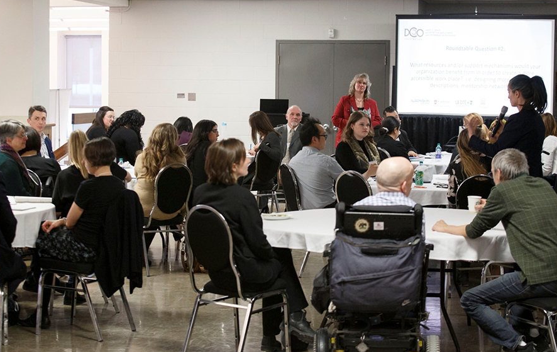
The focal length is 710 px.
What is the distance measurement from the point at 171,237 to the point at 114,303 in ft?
9.49

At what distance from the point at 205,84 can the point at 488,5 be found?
16.5 feet

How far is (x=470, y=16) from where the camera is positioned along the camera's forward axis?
10908 mm

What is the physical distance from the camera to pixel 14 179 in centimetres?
487

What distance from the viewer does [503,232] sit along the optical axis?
3660 millimetres

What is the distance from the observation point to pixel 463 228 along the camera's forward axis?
3564 mm

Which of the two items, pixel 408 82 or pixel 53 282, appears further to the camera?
pixel 408 82

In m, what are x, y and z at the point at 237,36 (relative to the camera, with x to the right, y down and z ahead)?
(-0.69, -2.32, 11.89)

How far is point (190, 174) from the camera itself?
552 centimetres

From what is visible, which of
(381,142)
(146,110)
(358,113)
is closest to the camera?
(358,113)

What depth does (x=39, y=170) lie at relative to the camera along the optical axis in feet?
17.9

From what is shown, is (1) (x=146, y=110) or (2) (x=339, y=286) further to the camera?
(1) (x=146, y=110)

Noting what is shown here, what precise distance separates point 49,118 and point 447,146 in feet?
19.2

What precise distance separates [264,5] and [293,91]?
1.49m

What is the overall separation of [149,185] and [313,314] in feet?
5.65

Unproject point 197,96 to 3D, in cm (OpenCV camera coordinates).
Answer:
(-139, -136, 1214)

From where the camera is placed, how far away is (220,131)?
12.0 m

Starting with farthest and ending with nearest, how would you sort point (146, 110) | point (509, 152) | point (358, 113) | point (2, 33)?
point (146, 110) → point (2, 33) → point (358, 113) → point (509, 152)

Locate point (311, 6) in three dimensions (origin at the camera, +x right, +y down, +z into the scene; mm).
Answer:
(536, -2748, 11571)

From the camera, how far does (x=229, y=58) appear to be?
11.9 meters

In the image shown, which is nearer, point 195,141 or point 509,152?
point 509,152

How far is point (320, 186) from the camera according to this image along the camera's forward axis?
5570mm

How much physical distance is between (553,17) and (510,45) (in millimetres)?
711
